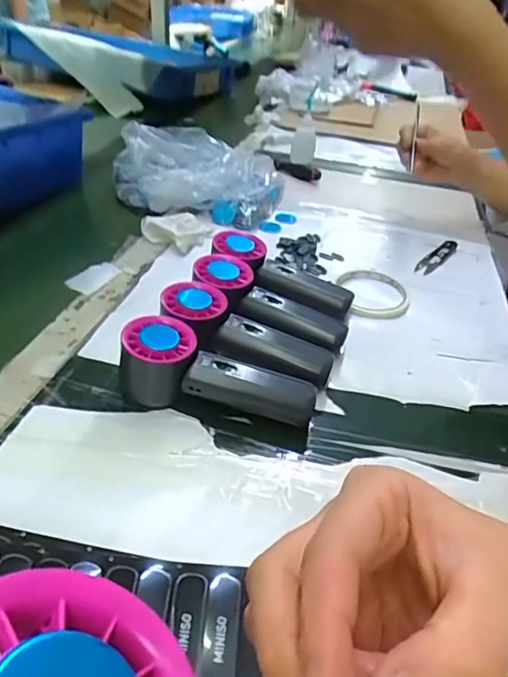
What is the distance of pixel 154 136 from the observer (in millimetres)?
740

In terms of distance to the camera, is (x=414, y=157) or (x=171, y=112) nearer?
(x=414, y=157)

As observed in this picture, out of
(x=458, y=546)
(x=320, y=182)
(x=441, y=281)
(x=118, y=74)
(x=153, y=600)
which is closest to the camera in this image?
(x=458, y=546)

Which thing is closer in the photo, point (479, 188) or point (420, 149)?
point (420, 149)

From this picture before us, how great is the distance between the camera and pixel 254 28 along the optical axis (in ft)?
7.72

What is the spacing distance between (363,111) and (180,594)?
1177 millimetres

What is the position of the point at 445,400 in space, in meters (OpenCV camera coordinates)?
(0.167, 0.054, 0.464)

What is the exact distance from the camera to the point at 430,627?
13.3 centimetres

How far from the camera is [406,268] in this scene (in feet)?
2.14

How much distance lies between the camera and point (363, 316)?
1.813 ft

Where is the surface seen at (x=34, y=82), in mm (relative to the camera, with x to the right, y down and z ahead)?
(-546, -637, 1325)

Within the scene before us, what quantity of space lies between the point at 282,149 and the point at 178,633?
868mm

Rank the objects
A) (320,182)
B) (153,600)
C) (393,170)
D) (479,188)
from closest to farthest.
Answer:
1. (153,600)
2. (479,188)
3. (320,182)
4. (393,170)

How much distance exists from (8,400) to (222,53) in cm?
185.1

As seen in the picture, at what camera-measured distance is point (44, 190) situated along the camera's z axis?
752 mm

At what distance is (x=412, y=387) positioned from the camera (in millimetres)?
473

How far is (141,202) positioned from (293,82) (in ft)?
2.36

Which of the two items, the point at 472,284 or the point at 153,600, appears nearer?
the point at 153,600

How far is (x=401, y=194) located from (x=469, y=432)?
22.91 inches

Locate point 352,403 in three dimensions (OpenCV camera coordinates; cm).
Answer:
(8.3, 5.5, 45.1)

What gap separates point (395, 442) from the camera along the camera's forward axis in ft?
1.37

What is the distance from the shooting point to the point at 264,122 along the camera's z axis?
3.714 ft

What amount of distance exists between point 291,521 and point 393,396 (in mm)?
152
